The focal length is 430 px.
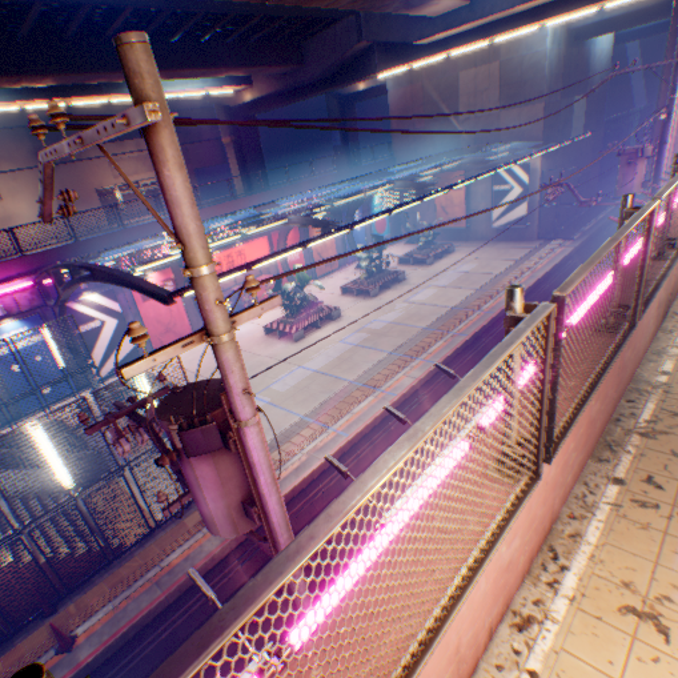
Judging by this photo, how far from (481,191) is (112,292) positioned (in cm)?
2801

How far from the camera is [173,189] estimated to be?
2.87 metres

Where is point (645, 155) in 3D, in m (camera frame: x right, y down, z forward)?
(10.66, -6.33, 16.08)

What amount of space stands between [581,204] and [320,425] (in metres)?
13.8

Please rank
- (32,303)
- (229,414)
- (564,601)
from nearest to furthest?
(564,601) < (229,414) < (32,303)

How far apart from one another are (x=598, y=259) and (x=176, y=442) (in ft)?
12.1

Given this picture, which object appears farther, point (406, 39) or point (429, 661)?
point (406, 39)

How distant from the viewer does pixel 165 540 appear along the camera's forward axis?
11749mm

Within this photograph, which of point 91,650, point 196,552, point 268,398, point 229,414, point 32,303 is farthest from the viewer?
point 32,303

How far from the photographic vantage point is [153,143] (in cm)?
276

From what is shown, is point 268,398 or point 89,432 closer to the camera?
point 89,432

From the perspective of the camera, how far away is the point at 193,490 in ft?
14.5

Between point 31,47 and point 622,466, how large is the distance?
24743 millimetres

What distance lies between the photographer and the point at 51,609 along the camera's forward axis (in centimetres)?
1005

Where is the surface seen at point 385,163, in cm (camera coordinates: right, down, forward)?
(383, -1483, 3800)

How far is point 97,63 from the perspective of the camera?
19969 mm

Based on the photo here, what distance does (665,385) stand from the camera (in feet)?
17.1

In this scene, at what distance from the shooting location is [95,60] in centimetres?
1988

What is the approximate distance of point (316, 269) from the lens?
33.4m

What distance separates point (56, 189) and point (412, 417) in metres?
37.8

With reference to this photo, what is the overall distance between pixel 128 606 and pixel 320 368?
12292 mm

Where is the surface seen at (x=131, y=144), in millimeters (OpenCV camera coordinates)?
(-20088, -18469, 41427)

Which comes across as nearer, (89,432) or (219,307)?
(219,307)
